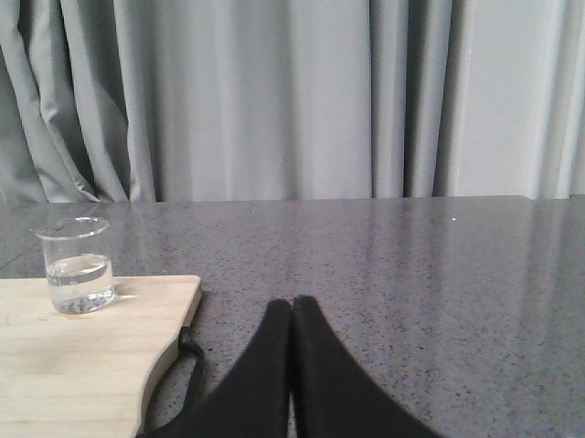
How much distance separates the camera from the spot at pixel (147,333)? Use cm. 30.2
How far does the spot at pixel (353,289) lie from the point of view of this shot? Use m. 0.401
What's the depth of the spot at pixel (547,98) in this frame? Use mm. 654
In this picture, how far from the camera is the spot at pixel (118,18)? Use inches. 24.6
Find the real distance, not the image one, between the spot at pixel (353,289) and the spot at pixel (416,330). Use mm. 78
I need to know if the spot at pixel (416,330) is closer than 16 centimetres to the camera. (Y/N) N.
